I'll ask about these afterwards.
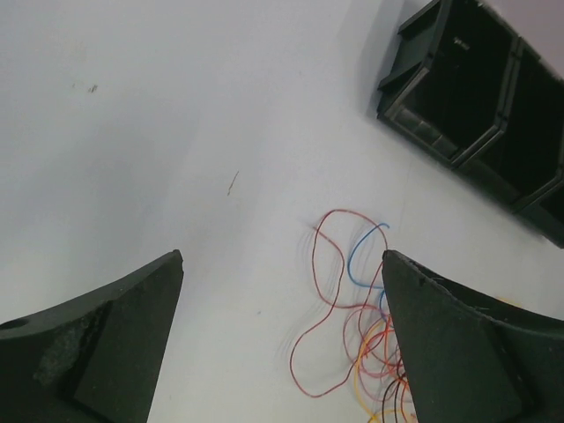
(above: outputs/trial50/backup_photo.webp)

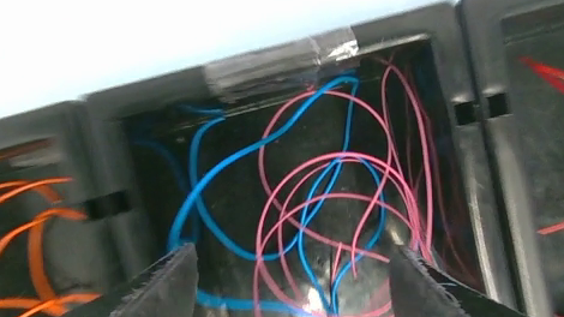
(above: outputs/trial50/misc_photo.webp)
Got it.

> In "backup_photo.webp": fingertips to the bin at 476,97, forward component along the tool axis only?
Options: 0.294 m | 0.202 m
0.294 m
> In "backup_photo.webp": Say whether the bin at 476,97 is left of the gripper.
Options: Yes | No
No
